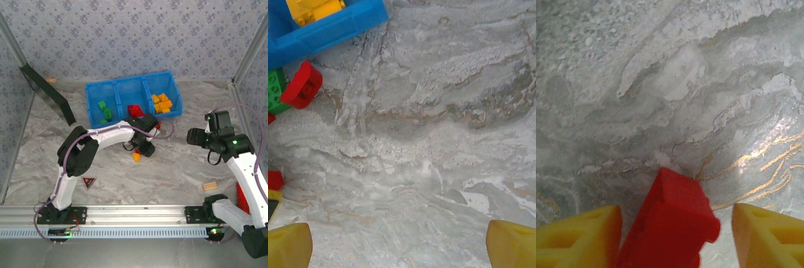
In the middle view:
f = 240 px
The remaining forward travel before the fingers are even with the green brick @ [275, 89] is 25 centimetres.
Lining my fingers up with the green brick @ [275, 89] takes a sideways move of 17 centimetres to the left.
